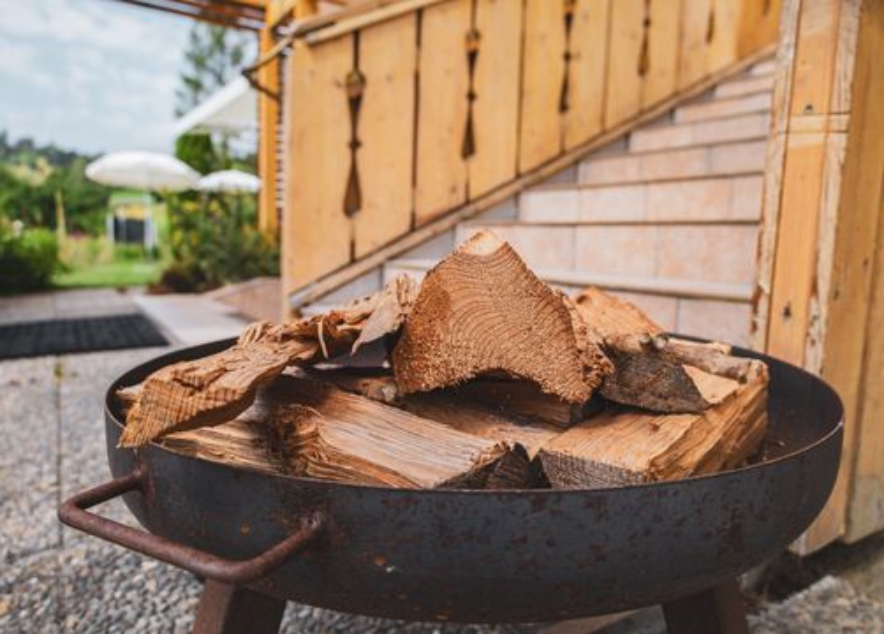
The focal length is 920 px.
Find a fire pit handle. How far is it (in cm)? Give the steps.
Position in the image: (171, 548)
Endpoints: (58, 509), (298, 552)
Size in the image = √((298 - 58)² + (552 - 509)²) = 244 px
Physical size ≈ 17.9 cm
Depth = focal length · physical size / size in the image = 920 · 17.9 / 244 = 67.5 cm
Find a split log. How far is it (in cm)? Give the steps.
Position in the image: (257, 365)
Endpoints: (120, 439), (416, 291)
Size in the image = √((416 - 120)² + (439 - 291)²) = 331 px
Physical size ≈ 27.0 cm
Depth = focal length · physical size / size in the image = 920 · 27.0 / 331 = 75.0 cm
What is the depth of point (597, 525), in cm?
69.2
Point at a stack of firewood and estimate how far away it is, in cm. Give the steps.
Position in the image: (462, 391)
Endpoints: (124, 391), (763, 386)
Size in the image = √((763 - 124)² + (391 - 386)²) = 639 px
Physical size ≈ 56.6 cm
Depth = focal length · physical size / size in the image = 920 · 56.6 / 639 = 81.5 cm
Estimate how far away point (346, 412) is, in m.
0.81
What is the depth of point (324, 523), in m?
0.69
